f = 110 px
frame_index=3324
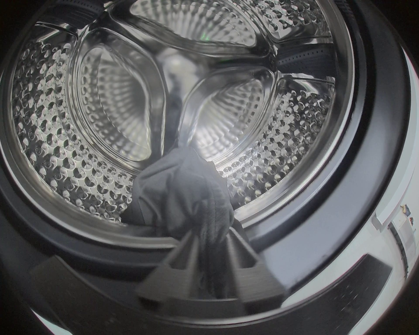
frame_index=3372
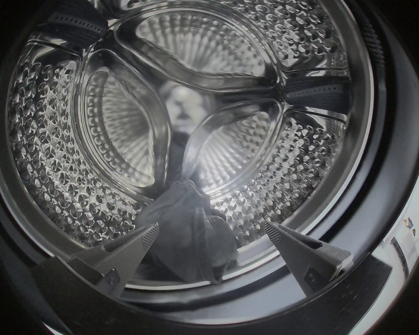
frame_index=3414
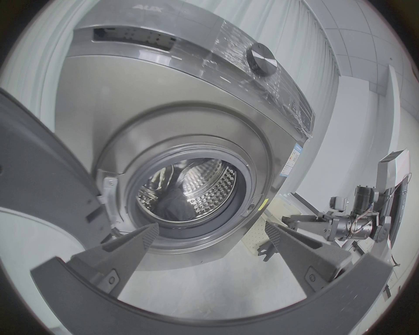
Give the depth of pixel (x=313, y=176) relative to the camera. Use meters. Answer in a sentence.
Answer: Pixel (x=313, y=176) sits 1.717 m from the camera.
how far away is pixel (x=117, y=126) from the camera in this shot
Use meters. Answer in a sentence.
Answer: The estimated depth of pixel (x=117, y=126) from the camera is 0.124 m.
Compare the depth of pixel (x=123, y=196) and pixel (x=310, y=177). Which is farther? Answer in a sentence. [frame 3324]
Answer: Out of pixel (x=123, y=196) and pixel (x=310, y=177), the one further from the camera is pixel (x=123, y=196).
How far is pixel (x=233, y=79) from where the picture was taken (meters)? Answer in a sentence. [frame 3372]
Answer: The range from the camera to pixel (x=233, y=79) is 0.187 m.
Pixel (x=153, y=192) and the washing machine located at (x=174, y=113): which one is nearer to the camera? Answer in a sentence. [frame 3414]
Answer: From the camera's viewpoint, the closer of pixel (x=153, y=192) and the washing machine located at (x=174, y=113) is the washing machine located at (x=174, y=113).
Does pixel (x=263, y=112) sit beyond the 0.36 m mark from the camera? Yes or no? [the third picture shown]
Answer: No
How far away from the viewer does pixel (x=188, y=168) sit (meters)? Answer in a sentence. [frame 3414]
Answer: The distance from the camera to pixel (x=188, y=168) is 0.523 m.
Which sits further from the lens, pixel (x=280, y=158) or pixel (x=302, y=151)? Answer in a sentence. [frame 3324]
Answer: In terms of distance to the camera, between pixel (x=302, y=151) and pixel (x=280, y=158) the larger belongs to pixel (x=280, y=158).
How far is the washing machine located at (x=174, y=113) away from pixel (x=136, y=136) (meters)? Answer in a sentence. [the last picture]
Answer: distance from the washing machine located at (x=174, y=113) to pixel (x=136, y=136) is roughly 0.067 m
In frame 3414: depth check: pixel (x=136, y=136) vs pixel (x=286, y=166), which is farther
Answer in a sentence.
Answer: Given pixel (x=136, y=136) and pixel (x=286, y=166), the farther one from the lens is pixel (x=286, y=166).
